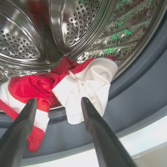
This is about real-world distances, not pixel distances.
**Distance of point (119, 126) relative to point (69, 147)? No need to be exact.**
3 inches

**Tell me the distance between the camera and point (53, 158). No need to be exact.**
6 inches

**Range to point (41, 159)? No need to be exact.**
6 inches

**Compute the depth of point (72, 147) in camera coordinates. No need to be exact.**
7 inches

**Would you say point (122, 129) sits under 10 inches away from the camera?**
Yes

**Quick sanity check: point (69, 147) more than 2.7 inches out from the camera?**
Yes

